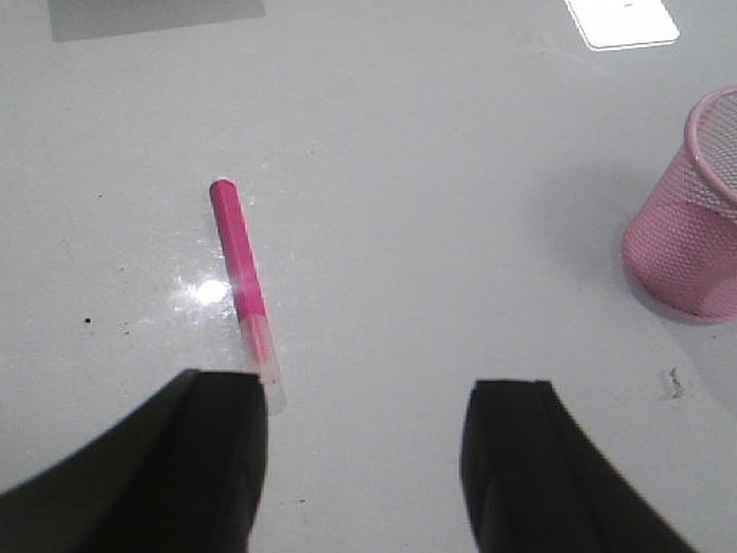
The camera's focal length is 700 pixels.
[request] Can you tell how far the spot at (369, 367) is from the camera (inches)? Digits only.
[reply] 14.6
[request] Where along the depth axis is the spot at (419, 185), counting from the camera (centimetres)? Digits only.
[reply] 43.5
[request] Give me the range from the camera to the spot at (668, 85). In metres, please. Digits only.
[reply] 0.491
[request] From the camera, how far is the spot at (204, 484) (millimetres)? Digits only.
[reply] 91
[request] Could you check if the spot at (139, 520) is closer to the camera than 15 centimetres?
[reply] Yes
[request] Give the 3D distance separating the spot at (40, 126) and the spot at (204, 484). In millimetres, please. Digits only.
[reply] 417
